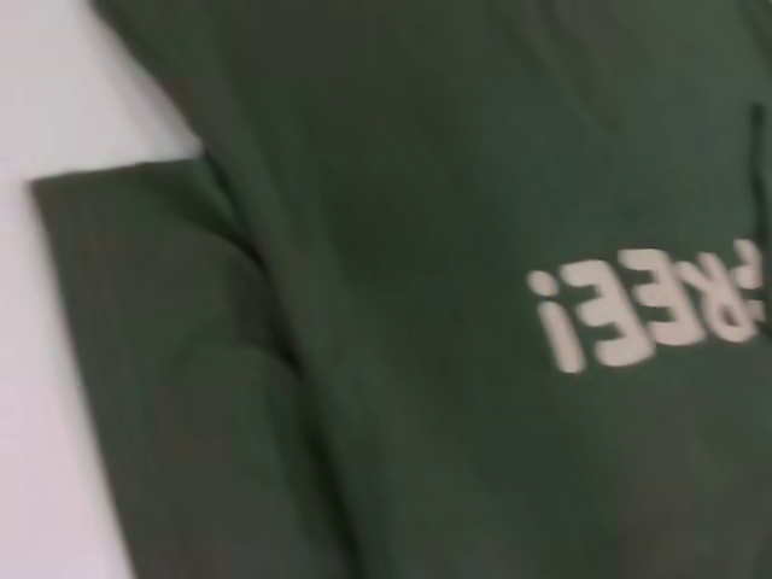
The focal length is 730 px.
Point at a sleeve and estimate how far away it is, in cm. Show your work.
Pixel: (210, 445)
Opposite edges: (90, 411), (291, 350)
Size in pixels = √((291 − 90)² + (411 − 350)²) = 210 px
Physical size ≈ 7.4 cm
Distance = focal length × physical size / size in pixels = 730 × 7.4 / 210 = 25.7 cm
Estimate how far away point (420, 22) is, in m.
0.393
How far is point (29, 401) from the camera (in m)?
0.241
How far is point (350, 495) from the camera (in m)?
0.264
